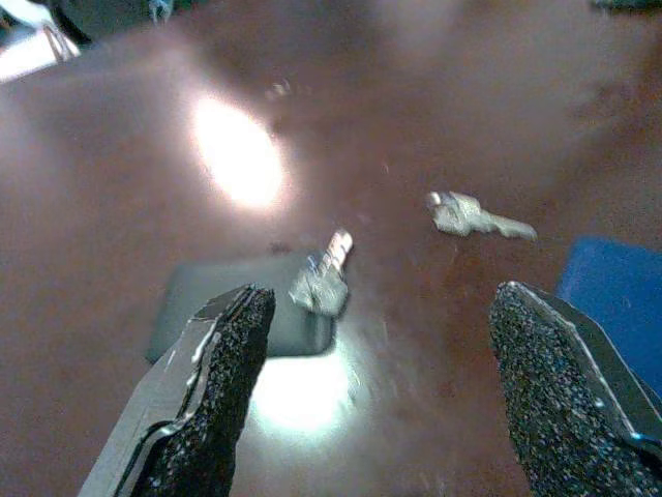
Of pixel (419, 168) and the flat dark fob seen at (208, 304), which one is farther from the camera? pixel (419, 168)
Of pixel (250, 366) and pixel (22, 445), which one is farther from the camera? pixel (22, 445)
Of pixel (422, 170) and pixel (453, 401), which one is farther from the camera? pixel (422, 170)
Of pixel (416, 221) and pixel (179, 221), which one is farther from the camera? pixel (179, 221)
